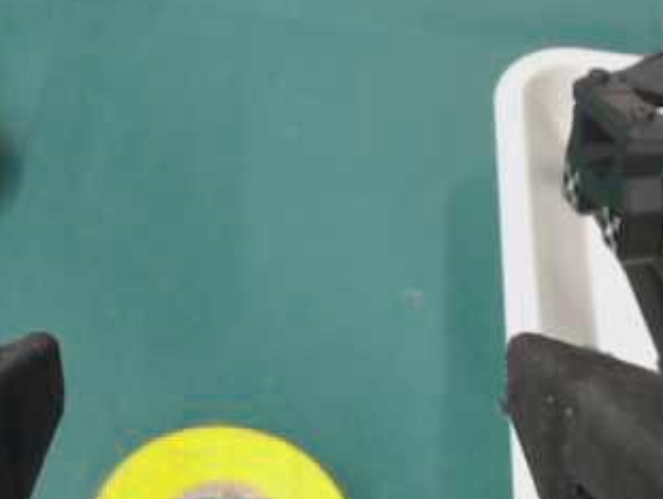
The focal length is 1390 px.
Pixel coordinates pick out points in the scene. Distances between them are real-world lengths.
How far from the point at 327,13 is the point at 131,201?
0.131 m.
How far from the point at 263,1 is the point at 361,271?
0.143 m.
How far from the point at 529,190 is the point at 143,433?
0.147 m.
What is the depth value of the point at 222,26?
0.541 m.
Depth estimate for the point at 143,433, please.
0.412 m.
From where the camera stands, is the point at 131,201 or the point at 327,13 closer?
The point at 131,201.
